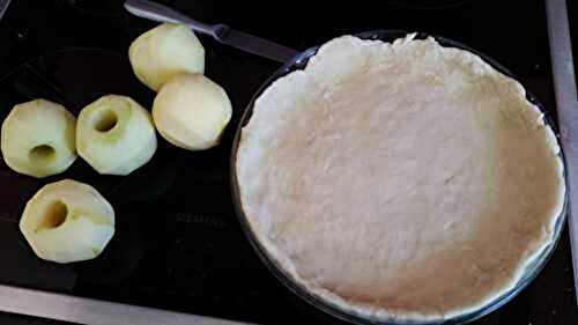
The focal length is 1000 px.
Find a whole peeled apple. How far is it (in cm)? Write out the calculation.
Pixel: (67, 222)
Edge pixels: (20, 222), (113, 221)
Apparent size = √((113 - 20)² + (222 - 221)²) = 93 px
Real size ≈ 7.3 cm
Distance from the camera = focal length × real size / apparent size = 1000 × 7.3 / 93 = 78.5 cm
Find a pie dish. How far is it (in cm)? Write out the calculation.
Pixel: (400, 178)
Edge pixels: (238, 146), (562, 211)
Apparent size = √((562 - 238)² + (211 - 146)²) = 330 px
Real size ≈ 26.4 cm
Distance from the camera = focal length × real size / apparent size = 1000 × 26.4 / 330 = 80.0 cm
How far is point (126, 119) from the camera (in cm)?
81.2
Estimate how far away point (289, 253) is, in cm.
77.7
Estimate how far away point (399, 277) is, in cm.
76.4
